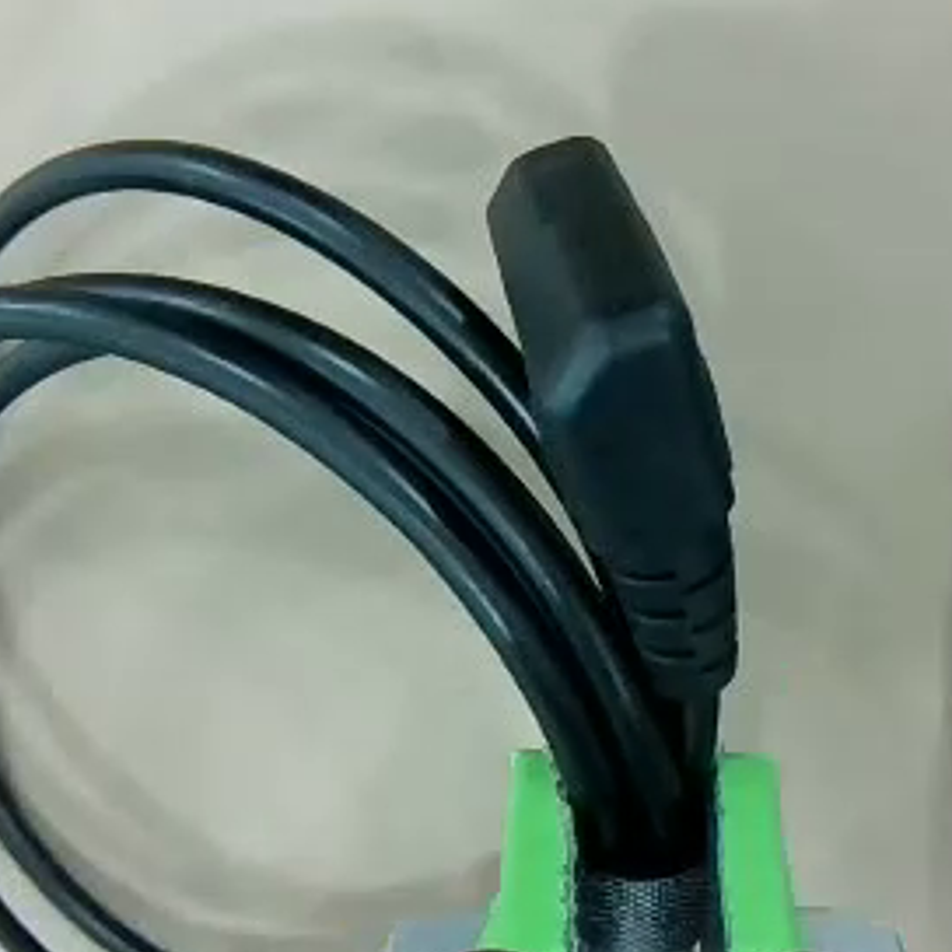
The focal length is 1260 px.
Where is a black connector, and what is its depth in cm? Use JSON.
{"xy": [624, 400], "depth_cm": 10.8}
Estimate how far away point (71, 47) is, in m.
0.19
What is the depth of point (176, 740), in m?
0.20
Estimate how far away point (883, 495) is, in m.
0.18
